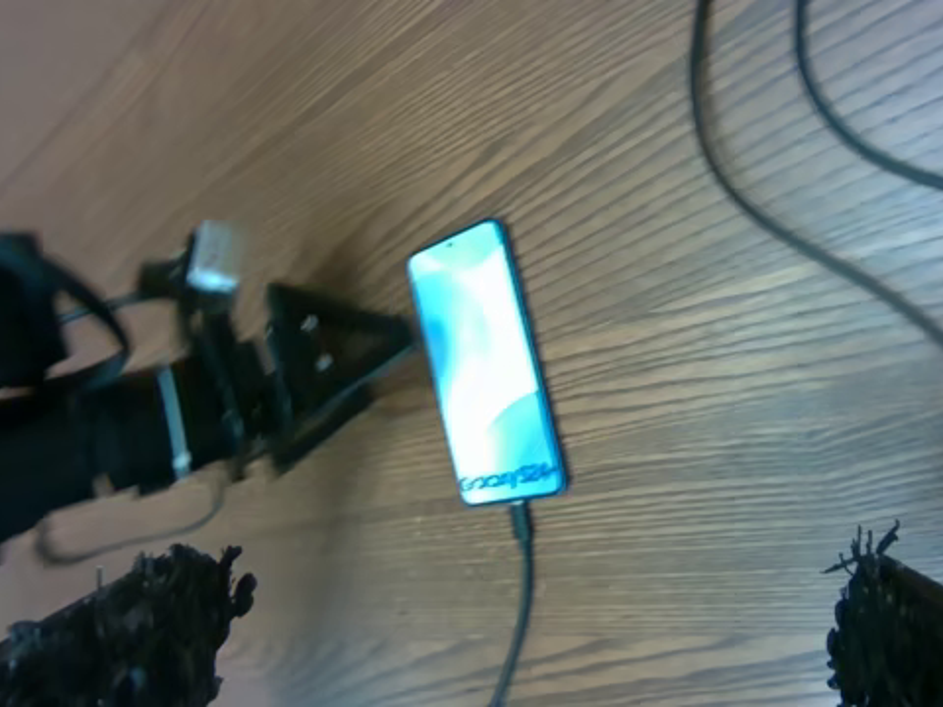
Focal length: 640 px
object length the phone ... 15.8 centimeters.
the phone depth (from camera) ... 37.5 centimeters.
